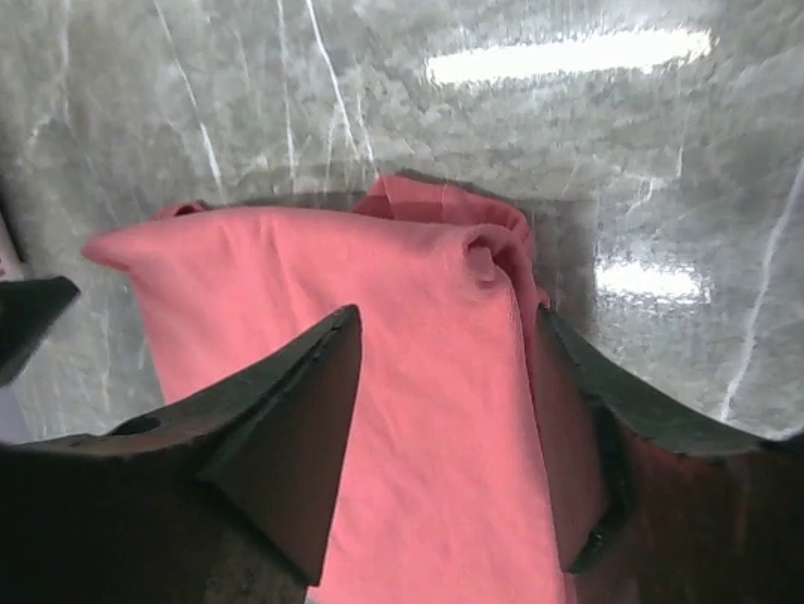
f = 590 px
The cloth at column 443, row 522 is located 12.8 centimetres from the end effector's fingertips.
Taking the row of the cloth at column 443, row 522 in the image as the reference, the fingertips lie above it.
